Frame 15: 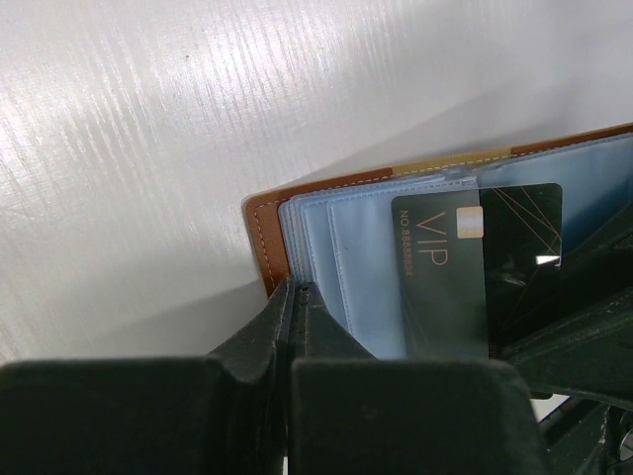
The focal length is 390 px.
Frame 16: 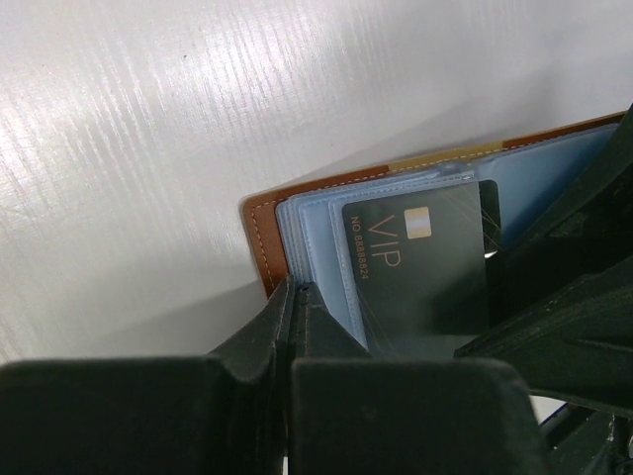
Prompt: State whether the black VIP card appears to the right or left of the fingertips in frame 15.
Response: Right.

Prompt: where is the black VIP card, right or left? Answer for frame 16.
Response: Right.

